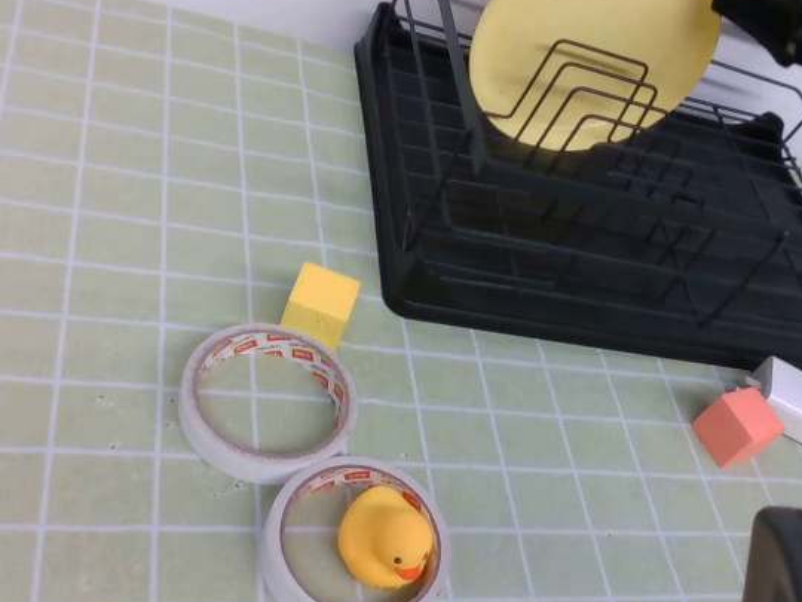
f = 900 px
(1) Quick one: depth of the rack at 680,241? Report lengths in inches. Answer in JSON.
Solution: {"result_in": 29}
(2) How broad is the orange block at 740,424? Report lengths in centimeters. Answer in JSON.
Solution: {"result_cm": 5}
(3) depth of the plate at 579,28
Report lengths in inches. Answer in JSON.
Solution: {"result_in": 27}
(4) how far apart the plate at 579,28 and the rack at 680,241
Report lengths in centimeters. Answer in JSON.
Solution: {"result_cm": 18}
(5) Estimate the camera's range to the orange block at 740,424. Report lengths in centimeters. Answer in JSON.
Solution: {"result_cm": 57}
